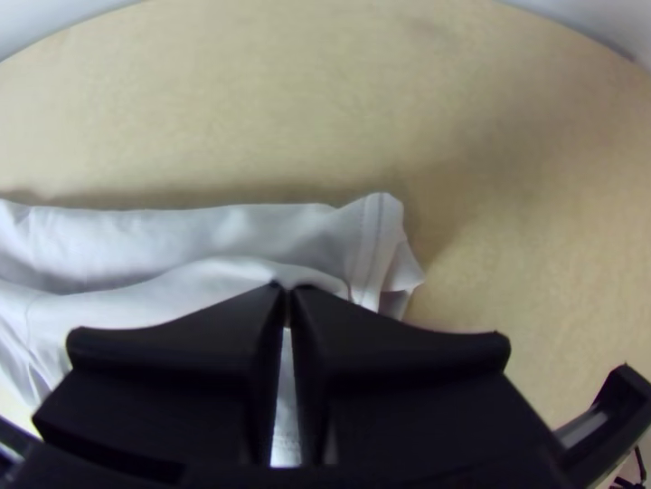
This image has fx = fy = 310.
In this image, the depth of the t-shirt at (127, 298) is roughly 133 millimetres.
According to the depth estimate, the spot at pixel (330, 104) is 146 millimetres from the camera.
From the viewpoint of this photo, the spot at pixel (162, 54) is 148 millimetres away.
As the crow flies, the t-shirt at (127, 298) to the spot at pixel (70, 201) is 88 millimetres.
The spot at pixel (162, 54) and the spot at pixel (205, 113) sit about 60 millimetres from each other.
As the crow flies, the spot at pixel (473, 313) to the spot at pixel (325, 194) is 98 millimetres.
